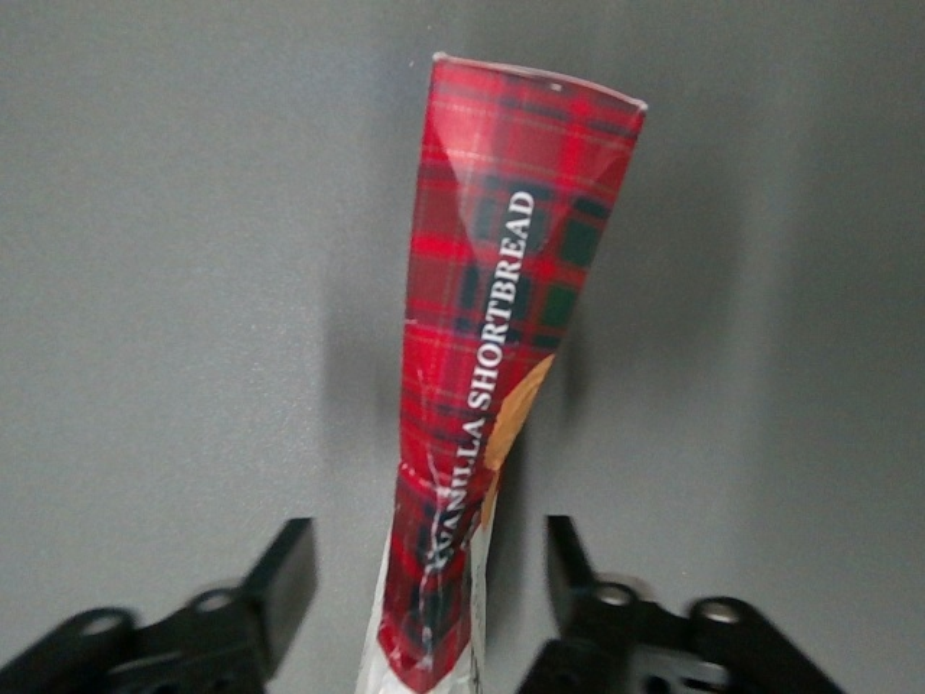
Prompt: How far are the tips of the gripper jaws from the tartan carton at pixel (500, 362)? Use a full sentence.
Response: The gap between the jaw tips and the tartan carton at pixel (500, 362) is about 6.4 centimetres.

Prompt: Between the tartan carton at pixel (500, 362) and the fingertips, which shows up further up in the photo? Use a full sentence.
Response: In the photo, the tartan carton at pixel (500, 362) appears further up.

